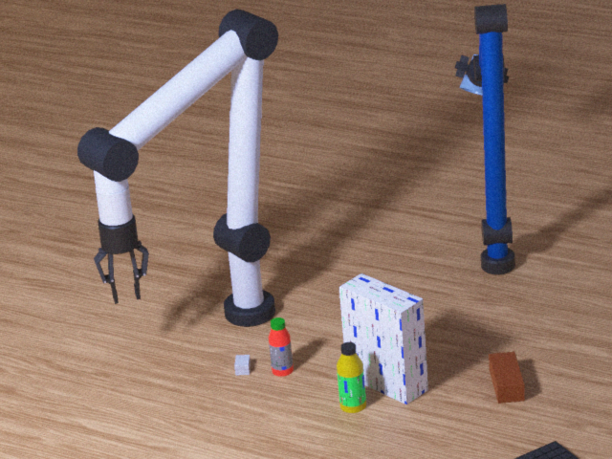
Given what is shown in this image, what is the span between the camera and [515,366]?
3.804 m

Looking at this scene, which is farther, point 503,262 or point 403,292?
point 503,262

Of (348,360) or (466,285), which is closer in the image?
(348,360)

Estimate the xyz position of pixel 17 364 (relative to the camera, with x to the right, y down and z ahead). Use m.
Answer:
(-0.612, 0.287, 4.037)

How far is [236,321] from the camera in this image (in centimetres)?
409.4

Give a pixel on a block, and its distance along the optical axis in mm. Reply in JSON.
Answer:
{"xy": [242, 364], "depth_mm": 3924}

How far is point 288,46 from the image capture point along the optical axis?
5401 millimetres

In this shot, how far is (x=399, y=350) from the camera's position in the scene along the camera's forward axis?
147.11 inches

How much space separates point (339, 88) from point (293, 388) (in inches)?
56.73

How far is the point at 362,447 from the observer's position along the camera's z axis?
144.77 inches

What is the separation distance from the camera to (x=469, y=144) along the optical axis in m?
4.770

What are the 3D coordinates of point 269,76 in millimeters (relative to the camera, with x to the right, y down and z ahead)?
(-101, -422, 5233)

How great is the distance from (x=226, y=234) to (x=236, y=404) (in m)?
0.389

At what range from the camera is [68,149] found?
16.173 ft

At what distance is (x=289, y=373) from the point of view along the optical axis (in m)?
3.919

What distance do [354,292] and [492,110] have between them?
0.529 m

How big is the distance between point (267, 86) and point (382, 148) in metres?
0.519

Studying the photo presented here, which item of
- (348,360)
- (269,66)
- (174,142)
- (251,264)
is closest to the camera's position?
(348,360)
